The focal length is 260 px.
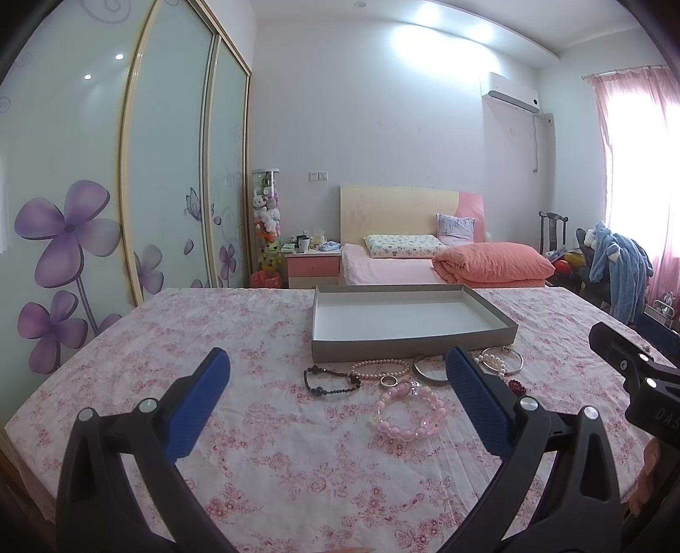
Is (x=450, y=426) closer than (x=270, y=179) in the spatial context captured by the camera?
Yes

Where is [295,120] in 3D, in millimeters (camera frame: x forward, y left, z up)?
(2126, 414, 1482)

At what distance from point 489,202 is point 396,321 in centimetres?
266.8

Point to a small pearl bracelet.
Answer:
(379,368)

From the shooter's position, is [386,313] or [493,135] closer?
[386,313]

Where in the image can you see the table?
(128, 362)

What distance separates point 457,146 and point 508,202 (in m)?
0.885

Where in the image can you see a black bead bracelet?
(330,381)

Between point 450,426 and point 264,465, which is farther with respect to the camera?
point 450,426

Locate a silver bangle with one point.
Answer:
(427, 370)

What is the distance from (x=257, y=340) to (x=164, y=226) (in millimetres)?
1062

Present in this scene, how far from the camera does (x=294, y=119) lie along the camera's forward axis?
212.0 centimetres

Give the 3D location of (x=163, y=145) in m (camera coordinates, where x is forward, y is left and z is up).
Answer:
(0.954, 0.867, 0.652)

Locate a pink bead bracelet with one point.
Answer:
[410,415]

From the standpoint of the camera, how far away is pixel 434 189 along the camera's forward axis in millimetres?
2367

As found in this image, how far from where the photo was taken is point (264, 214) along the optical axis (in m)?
2.171

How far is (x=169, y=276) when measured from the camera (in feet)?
3.701

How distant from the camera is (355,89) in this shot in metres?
2.047

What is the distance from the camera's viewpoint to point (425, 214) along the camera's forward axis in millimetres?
2369

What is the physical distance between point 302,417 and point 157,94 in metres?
1.407

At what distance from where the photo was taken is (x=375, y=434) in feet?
0.732

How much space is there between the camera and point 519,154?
2.264 metres

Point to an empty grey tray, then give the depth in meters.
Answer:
(408,343), 0.334 meters
